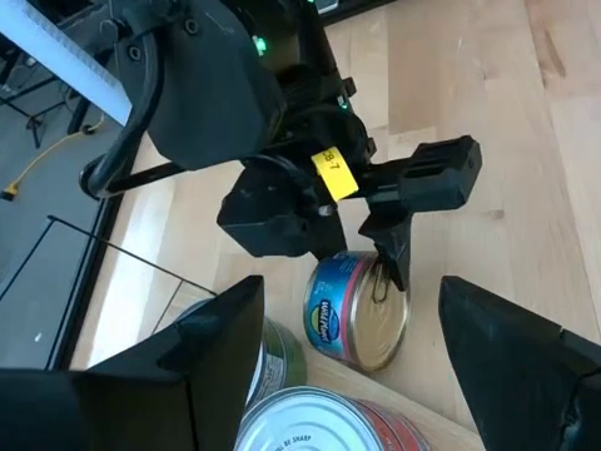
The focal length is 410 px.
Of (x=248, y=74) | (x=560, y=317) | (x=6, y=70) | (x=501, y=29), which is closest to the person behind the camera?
(x=248, y=74)

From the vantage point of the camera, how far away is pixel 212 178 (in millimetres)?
504

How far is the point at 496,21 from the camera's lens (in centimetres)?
40.7

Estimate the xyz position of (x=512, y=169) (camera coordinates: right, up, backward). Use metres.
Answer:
(0.177, 0.046, -0.331)

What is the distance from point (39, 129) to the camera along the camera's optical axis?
3.182m

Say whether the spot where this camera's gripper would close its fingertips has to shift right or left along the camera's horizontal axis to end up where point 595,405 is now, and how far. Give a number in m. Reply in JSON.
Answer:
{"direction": "right", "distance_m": 0.027}

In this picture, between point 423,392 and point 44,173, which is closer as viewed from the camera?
point 423,392

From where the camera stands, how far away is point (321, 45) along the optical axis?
22.2cm

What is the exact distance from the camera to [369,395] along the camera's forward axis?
0.264 m

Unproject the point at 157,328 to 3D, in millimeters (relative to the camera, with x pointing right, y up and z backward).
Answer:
(-131, -94, -371)

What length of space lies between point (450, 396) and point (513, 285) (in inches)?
3.68

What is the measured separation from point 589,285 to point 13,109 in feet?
14.475

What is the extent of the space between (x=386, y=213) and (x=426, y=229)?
0.113m

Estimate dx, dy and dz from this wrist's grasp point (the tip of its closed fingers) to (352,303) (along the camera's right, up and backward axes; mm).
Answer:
(20, -30, -148)

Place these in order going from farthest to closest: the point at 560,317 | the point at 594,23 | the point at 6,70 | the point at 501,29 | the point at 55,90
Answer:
the point at 6,70, the point at 55,90, the point at 501,29, the point at 594,23, the point at 560,317

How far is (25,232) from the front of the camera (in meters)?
2.584

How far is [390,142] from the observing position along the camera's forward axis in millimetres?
402

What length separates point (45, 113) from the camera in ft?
10.746

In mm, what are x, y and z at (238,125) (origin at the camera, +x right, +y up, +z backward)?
(-24, 39, -162)

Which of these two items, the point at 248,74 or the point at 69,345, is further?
the point at 69,345

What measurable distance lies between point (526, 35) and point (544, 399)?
0.424 metres

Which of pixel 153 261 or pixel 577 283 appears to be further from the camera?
pixel 153 261

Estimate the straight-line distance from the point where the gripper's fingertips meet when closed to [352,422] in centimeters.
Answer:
9.1

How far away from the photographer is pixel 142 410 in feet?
0.156

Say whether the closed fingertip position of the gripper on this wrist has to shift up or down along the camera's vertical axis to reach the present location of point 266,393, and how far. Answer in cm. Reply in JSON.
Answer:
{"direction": "down", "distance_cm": 8.3}

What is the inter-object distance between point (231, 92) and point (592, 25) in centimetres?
37.5

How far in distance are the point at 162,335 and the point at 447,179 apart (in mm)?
166
